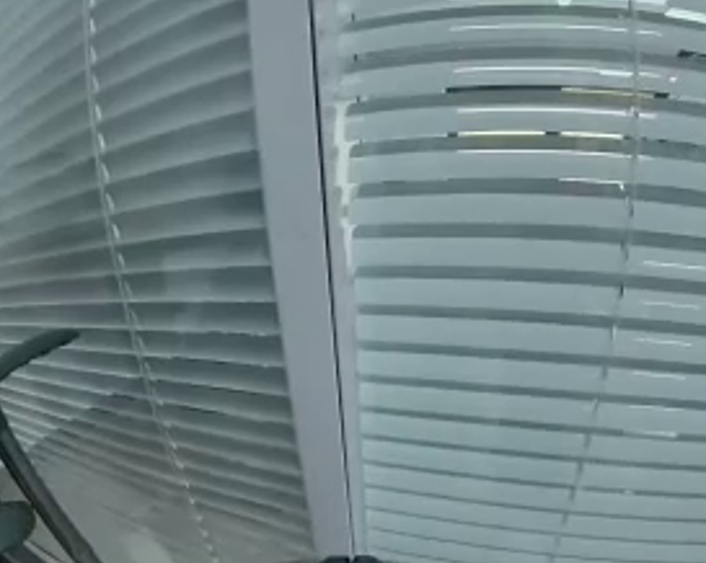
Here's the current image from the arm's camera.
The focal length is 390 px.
Depth of the surface at (309, 218) from the viewer?
Options: 215 millimetres | 100 millimetres | 46 millimetres
215 millimetres
Could you work out the distance between the surface at (634, 94) and the surface at (102, 213)?
Options: 102 millimetres | 56 millimetres | 336 millimetres | 185 millimetres
336 millimetres
What distance separates the surface at (102, 213) from the camera?
Options: 732 millimetres | 272 millimetres | 446 millimetres | 166 millimetres
272 millimetres
Can you estimate how far the surface at (109, 432) is from the surface at (632, 561)?
Options: 477 millimetres | 877 millimetres
477 millimetres
Is it the case that the surface at (634, 94) is closer to the camera than the surface at (632, 561)?
Options: No | Yes
Yes
Estimate the camera's range to the surface at (109, 432).
Options: 660 millimetres | 338 millimetres | 173 millimetres | 1290 millimetres
338 millimetres
Distance of the surface at (647, 559) from the lens?
Options: 398 millimetres | 190 millimetres
190 millimetres
